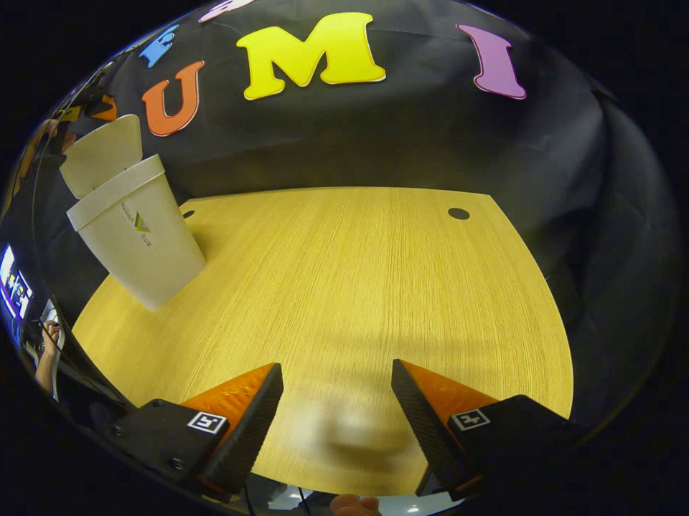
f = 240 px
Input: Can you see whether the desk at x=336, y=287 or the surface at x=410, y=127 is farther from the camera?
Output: Out of the desk at x=336, y=287 and the surface at x=410, y=127, the one further from the camera is the surface at x=410, y=127.
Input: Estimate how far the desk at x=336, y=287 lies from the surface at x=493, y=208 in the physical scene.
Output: The distance of the surface at x=493, y=208 from the desk at x=336, y=287 is about 47.5 centimetres.
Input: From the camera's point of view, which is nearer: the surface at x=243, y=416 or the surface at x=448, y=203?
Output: Of the surface at x=243, y=416 and the surface at x=448, y=203, the camera is closer to the surface at x=243, y=416.
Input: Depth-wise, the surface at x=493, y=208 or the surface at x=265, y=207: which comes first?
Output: Weighing the surface at x=493, y=208 against the surface at x=265, y=207 for camera distance, the nearer is the surface at x=493, y=208.
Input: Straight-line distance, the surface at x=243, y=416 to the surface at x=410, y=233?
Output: The estimated distance from the surface at x=410, y=233 to the surface at x=243, y=416 is 43.1 centimetres.
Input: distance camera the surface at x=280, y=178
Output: Measured from the camera, the surface at x=280, y=178 is 62.7 centimetres away.
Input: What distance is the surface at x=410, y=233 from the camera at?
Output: The distance from the camera to the surface at x=410, y=233 is 44.1 centimetres.
